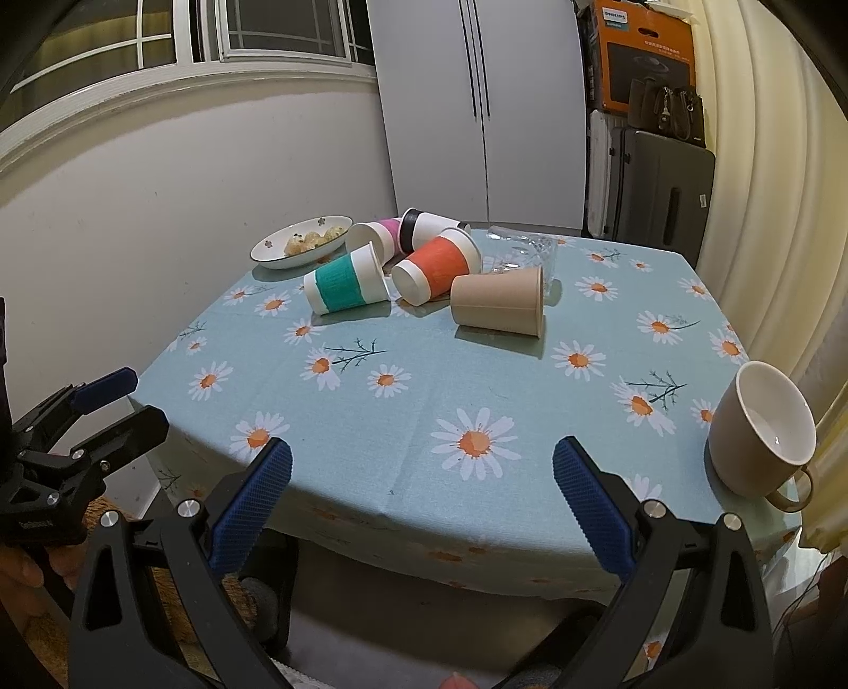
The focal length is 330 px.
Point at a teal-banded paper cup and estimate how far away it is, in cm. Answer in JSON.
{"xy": [351, 281], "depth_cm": 35.4}
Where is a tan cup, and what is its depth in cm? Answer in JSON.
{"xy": [504, 300], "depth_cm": 28.6}
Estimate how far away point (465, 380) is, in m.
0.28
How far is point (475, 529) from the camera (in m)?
0.18
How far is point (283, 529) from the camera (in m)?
0.39
